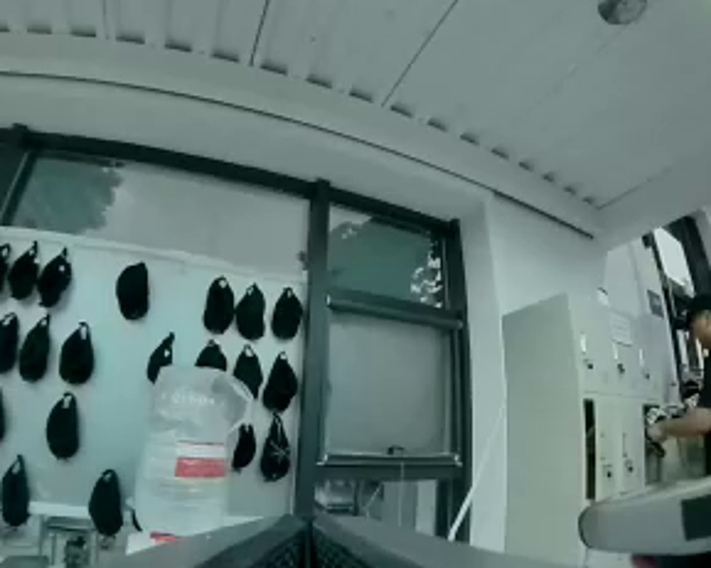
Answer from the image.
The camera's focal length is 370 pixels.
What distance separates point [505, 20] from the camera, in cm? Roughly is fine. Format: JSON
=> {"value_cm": 150}
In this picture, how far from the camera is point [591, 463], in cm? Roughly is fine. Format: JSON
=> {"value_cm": 134}
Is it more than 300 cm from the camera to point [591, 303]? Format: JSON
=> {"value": false}
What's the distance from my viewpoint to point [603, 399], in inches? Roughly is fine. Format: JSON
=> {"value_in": 59}
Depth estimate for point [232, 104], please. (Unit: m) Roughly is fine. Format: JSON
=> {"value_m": 1.69}
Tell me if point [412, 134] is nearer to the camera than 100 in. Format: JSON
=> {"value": true}
